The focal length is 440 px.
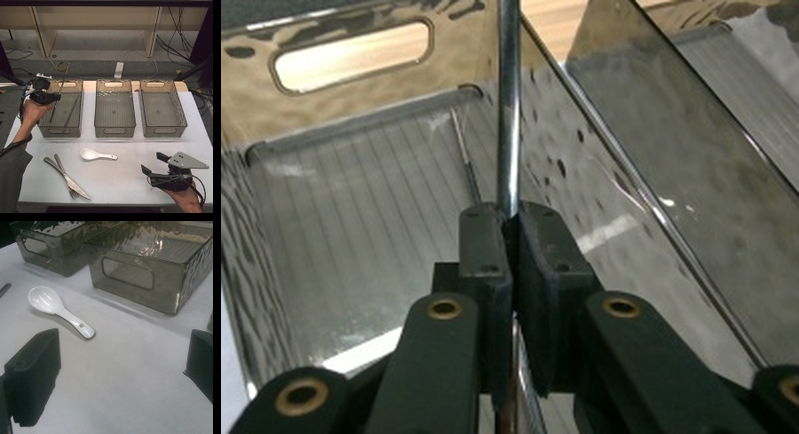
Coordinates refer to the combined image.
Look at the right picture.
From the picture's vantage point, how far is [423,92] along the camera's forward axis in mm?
269

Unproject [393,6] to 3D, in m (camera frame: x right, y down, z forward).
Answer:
(-0.057, -0.103, 0.207)

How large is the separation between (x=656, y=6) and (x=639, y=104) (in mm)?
101

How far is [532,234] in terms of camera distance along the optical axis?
0.092 metres

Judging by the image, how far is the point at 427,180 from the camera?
247mm

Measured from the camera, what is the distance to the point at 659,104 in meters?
0.239

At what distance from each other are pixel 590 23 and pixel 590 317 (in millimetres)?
238

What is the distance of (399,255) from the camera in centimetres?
22.4

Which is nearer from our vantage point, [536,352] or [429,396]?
[429,396]

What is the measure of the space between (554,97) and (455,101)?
0.287 ft

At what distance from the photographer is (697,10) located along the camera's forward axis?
13.01 inches

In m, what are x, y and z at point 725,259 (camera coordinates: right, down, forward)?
(0.109, 0.021, 0.234)

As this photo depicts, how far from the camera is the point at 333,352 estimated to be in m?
0.198

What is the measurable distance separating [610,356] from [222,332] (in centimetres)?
20.1

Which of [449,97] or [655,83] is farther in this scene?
[449,97]

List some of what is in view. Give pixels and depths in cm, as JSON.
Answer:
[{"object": "bin", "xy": [346, 57], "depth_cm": 27.6}]

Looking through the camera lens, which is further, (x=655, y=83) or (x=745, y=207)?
(x=655, y=83)

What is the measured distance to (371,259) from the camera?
0.722 feet
